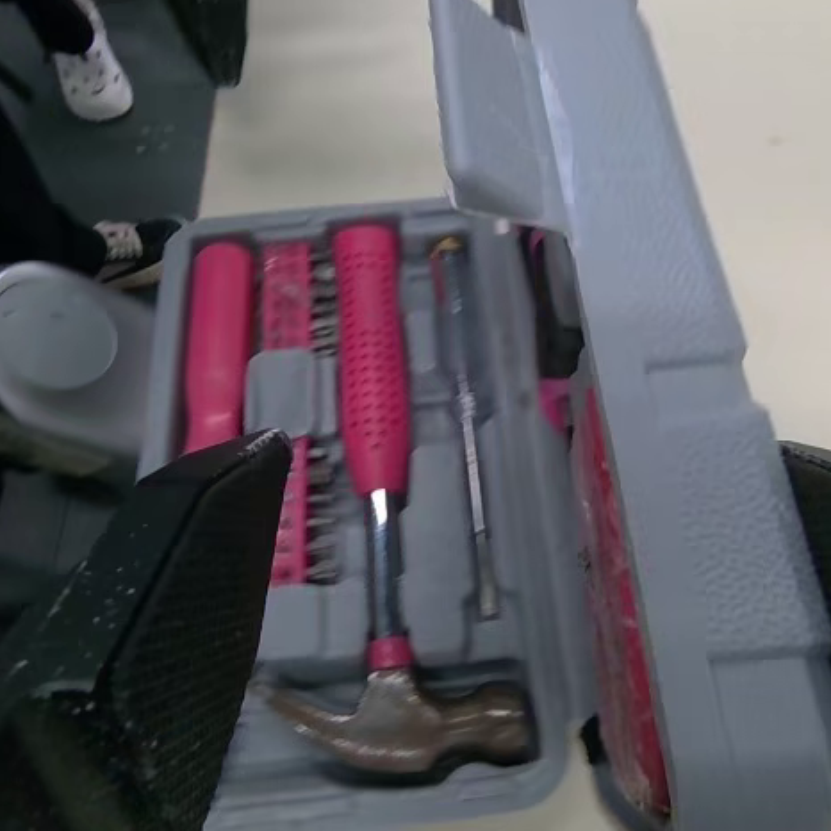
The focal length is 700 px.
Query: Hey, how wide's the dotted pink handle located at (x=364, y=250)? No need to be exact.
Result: around 2 centimetres
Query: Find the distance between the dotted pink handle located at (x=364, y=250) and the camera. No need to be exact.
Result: around 25 centimetres
